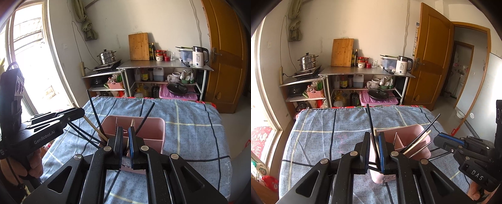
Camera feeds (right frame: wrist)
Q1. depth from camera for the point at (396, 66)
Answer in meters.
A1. 1.135 meters.

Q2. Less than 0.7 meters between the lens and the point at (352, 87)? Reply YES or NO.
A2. NO.

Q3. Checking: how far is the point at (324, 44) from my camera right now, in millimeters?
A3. 1045 millimeters.

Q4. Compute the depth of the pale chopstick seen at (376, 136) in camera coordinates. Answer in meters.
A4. 0.124 meters.

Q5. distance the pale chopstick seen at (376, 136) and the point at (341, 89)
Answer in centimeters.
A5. 141.3 centimeters.

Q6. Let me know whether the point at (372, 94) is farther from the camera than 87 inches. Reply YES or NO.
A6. NO.

